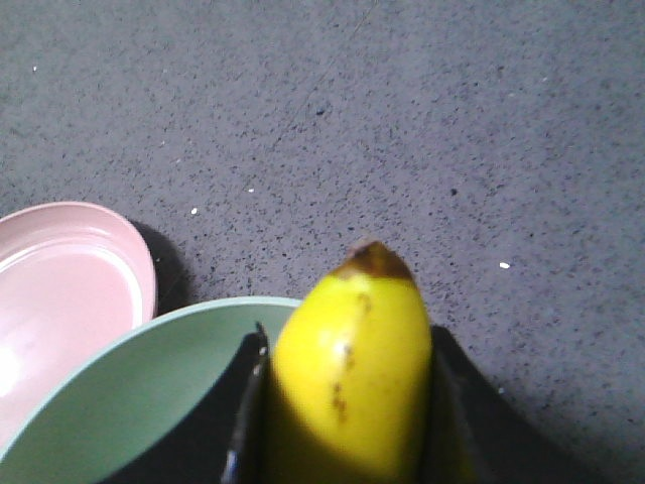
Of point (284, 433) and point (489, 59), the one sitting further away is point (489, 59).
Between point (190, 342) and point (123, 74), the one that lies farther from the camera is point (123, 74).
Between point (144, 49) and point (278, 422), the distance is 49.5 cm.
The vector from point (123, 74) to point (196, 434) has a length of 47.6 cm.
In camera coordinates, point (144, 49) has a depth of 49.2 cm.
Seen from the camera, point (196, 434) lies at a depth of 7.1 cm.
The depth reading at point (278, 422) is 7.8 cm.
